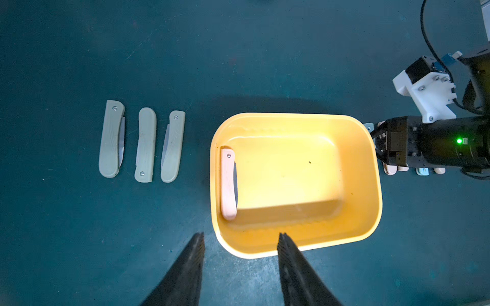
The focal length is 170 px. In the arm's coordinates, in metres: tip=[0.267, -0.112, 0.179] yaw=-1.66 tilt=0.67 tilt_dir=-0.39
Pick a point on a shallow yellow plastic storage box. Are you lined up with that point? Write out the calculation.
Shallow yellow plastic storage box: at (308, 175)
Where the gripper would land if it went straight down: (220, 208)
Gap right in the image ≈ 0.150 m
Gap up in the image ≈ 0.039 m
Image right, in the arm's axes = (cos(yaw), sin(yaw)) = (cos(-1.66), sin(-1.66)) = (-0.089, -0.996)
Image up, in the arm's axes = (-sin(yaw), cos(yaw)) = (0.996, -0.089)
Move = gap right × image right + gap up × image up = 0.150 × (-0.089, -0.996) + 0.039 × (0.996, -0.089) = (0.025, -0.153) m
Goal = tip + move = (0.267, -0.112) + (0.025, -0.153) = (0.292, -0.265) m
Length of the move = √(0.025² + (-0.153)²) = 0.155 m
Lined up (within 0.02 m)? 0.155 ≥ 0.02, so no
